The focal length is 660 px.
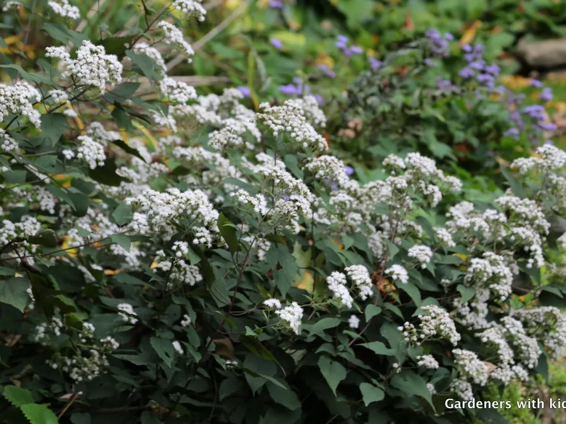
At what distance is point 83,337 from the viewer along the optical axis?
259 centimetres

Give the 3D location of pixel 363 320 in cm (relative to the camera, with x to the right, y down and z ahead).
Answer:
(31, 42, 256)

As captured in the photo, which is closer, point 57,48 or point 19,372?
point 57,48

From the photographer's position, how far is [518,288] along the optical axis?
270cm

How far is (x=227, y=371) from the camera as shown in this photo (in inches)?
95.2

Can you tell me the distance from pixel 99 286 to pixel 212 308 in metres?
0.61

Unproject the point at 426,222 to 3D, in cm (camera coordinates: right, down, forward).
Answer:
(57, 4, 259)

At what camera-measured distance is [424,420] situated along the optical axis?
2.50 m

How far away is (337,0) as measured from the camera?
21.8 ft

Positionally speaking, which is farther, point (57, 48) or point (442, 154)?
point (442, 154)

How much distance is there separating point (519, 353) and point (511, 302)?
1.42 ft

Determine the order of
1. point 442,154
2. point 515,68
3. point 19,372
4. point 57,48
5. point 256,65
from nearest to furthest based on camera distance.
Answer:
point 57,48 → point 19,372 → point 442,154 → point 256,65 → point 515,68

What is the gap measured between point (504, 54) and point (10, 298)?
592 cm

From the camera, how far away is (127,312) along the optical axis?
2359 mm

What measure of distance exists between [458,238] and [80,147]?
1544mm

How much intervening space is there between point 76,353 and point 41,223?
55cm

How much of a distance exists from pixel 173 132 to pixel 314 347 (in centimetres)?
124

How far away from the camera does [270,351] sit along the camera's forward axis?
7.87 feet

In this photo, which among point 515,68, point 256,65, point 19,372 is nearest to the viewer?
point 19,372

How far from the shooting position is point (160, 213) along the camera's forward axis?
82.8 inches

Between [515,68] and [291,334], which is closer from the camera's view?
[291,334]

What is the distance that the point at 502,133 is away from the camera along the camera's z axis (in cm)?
481

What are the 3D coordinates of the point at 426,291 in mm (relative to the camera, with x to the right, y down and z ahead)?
(584, 325, 2691)
